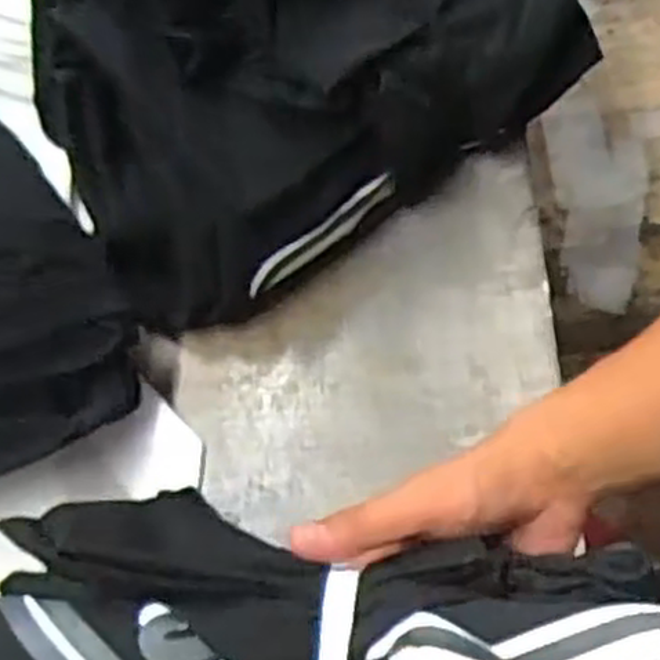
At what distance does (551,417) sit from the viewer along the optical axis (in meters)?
0.449

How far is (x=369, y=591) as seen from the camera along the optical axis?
41.8 centimetres

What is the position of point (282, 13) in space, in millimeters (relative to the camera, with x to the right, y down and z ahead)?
(-29, -194, 586)

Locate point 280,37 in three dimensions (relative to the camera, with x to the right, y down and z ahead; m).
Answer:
(-0.029, -0.179, 0.588)

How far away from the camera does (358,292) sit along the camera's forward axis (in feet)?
2.155

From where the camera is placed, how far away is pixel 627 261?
153.1 cm

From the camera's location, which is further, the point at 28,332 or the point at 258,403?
the point at 258,403

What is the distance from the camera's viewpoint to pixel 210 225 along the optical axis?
595 millimetres

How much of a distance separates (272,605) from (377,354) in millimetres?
249

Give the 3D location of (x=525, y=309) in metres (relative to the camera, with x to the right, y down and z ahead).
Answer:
(0.131, -0.014, 0.637)

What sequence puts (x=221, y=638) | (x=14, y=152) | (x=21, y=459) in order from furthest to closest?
(x=14, y=152), (x=21, y=459), (x=221, y=638)

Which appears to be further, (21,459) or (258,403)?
(258,403)

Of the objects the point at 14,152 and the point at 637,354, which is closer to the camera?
the point at 637,354

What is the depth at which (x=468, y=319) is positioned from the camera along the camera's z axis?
641 mm

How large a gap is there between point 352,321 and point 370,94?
0.495 ft

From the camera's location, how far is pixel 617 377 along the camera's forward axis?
43.8 cm

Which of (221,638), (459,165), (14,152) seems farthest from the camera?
(459,165)

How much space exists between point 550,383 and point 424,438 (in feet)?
0.286

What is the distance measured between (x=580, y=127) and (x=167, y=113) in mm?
1284

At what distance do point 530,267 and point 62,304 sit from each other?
0.991 feet

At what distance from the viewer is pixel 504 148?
2.250 feet

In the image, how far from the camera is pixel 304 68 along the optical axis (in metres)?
0.588

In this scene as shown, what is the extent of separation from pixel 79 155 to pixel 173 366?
148mm
